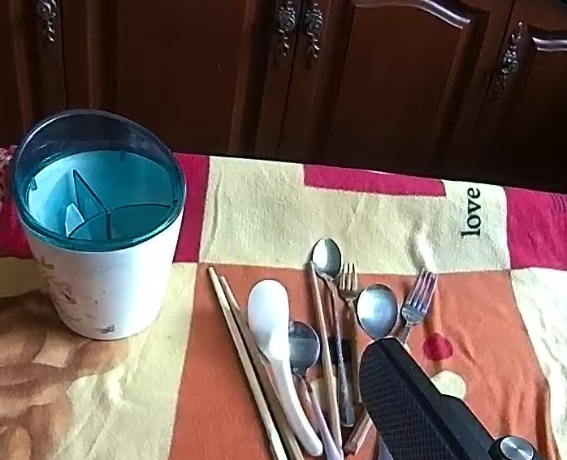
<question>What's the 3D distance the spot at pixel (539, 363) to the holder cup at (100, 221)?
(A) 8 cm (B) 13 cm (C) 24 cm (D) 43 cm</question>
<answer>D</answer>
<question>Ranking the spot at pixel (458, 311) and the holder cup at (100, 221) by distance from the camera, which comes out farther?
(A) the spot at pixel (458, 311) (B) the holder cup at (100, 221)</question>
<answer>A</answer>
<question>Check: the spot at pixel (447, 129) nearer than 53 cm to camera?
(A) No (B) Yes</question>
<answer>A</answer>
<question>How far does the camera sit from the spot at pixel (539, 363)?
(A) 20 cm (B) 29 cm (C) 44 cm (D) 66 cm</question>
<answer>C</answer>
